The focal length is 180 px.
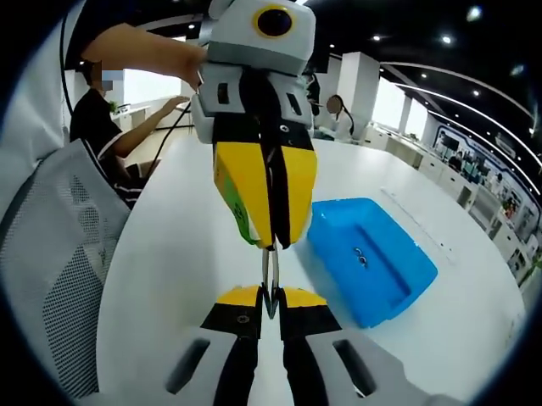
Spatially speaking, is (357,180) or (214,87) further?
(357,180)

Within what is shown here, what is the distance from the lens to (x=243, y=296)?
0.283ft

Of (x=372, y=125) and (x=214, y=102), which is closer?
(x=214, y=102)

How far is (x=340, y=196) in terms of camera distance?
361mm

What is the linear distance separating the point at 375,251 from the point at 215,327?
0.251 meters

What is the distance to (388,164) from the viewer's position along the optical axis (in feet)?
2.241

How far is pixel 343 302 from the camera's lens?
0.167m

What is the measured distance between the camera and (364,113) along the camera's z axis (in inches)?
137.60

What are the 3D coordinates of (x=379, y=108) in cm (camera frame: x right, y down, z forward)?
(308.3, -273.4, 391.9)

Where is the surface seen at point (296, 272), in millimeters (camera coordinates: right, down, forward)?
(30, 81, 197)

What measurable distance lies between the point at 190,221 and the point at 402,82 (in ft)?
20.473

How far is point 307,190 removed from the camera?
0.084 meters

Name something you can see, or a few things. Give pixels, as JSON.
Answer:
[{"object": "tweezers", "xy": [270, 274]}, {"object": "seated person", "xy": [94, 118]}]

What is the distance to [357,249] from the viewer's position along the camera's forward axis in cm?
22.9

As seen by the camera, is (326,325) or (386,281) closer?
(326,325)

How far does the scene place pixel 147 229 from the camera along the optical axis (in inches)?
8.40

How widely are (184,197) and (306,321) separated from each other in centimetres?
28.7

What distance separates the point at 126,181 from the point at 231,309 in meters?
0.917
